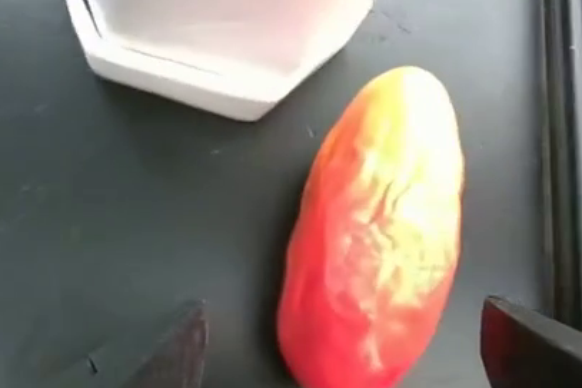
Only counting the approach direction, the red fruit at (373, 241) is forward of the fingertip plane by 0.036 meters.
